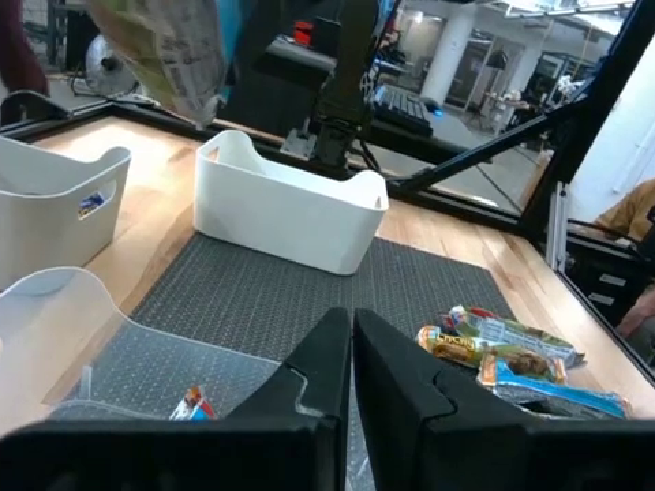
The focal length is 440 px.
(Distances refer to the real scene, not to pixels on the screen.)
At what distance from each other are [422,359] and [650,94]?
4.049 m

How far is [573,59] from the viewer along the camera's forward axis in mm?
3506

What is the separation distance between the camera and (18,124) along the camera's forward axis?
557mm

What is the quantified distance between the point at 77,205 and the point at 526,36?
12.953ft

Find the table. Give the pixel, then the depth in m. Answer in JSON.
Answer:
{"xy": [505, 273], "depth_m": 0.632}

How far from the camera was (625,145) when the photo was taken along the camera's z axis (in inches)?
133.11

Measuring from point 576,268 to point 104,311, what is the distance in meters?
0.783

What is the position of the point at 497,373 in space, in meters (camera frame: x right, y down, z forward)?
(0.134, 0.101, 0.353)

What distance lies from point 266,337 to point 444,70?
3579 millimetres

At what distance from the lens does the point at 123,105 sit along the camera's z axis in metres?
0.754

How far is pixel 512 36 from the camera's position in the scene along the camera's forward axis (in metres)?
3.487

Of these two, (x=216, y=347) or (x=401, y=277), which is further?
(x=401, y=277)

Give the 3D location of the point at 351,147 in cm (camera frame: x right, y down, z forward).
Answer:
(4.2, -17.7, 80.9)

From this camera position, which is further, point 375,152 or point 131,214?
point 375,152

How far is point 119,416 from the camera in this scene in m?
0.252

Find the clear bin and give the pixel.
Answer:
(0,355)

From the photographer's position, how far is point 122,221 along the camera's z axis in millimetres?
457

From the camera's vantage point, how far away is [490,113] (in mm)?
3628

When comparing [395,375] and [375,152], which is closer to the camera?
[395,375]
